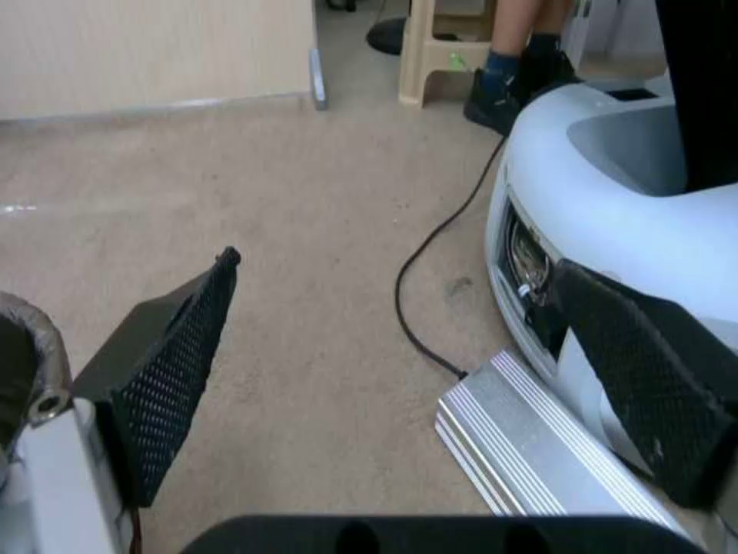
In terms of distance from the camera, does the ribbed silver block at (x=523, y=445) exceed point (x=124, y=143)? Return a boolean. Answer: False
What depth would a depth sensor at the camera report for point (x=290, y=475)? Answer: 44.9 cm
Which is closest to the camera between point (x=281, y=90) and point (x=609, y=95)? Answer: Point (x=609, y=95)
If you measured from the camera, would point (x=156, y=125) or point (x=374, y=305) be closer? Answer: Point (x=374, y=305)
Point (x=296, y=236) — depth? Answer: 76.3 cm
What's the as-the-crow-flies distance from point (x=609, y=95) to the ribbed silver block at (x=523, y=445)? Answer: 46.0 cm
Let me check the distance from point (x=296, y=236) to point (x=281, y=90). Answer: 65.2 cm
